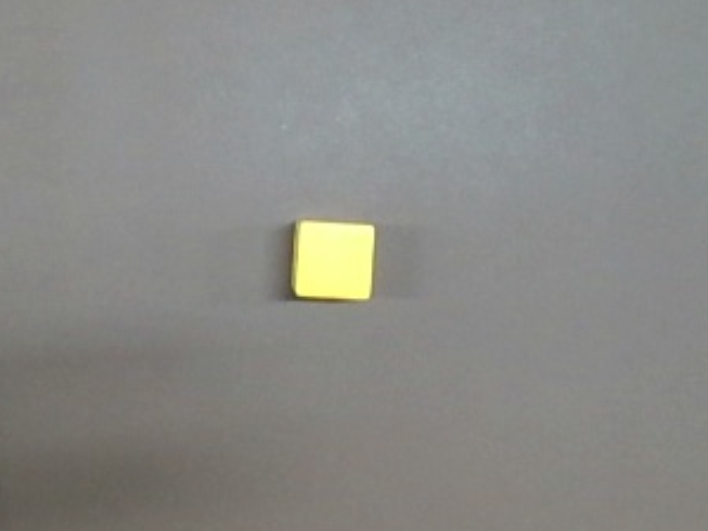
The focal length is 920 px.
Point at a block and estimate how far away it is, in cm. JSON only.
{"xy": [330, 257], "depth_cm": 61.8}
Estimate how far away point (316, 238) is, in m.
0.619
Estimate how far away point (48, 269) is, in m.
0.660
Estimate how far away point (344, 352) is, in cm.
66.7
